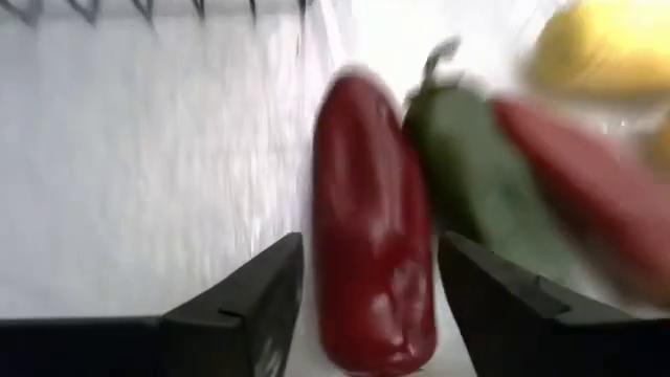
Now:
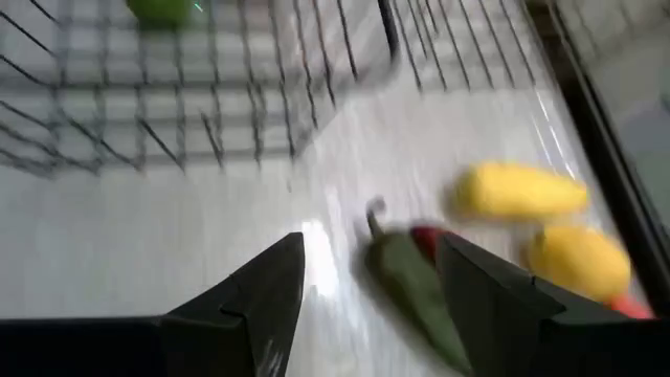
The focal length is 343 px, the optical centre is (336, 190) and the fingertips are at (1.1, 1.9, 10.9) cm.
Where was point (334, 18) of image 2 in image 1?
out of view
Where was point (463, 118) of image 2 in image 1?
out of view
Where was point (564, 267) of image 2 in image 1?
out of view
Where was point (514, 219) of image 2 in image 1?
[636, 97]
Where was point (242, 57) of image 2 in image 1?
out of view
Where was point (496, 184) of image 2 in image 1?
[611, 29]
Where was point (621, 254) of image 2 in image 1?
out of view
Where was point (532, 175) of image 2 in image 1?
[667, 20]
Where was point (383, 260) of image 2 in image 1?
[433, 117]
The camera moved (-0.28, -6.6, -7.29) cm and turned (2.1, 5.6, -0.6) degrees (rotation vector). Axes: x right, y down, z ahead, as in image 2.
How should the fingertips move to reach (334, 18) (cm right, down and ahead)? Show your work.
Same point in image 1: out of view, so can't triangulate
Depth ≈ 31.2 cm
Right of the camera ≈ -0.2 cm
Down from the camera ≈ -15.8 cm
From the fingertips = (right, down, depth) - fingertips = (-0.2, -15.8, 31.2) - (1.1, 1.9, 10.9) = (-1.3, -17.7, 20.3) cm
Is that point where the fingertips would close? no
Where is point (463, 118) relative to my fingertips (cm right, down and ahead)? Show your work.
Same point in image 1: out of view, so can't triangulate
Depth ≈ 30.7 cm
Right of the camera = (x - centre x) × depth / focal length = (463 - 336) × 30.7 / 343 = 11.4 cm
Down from the camera = (y - centre y) × depth / focal length = (118 - 190) × 30.7 / 343 = -6.4 cm
From the fingertips = (right, down, depth) - fingertips = (11.4, -6.4, 30.7) - (1.1, 1.9, 10.9) = (10.3, -8.3, 19.8) cm
Is that point where the fingertips would close? no
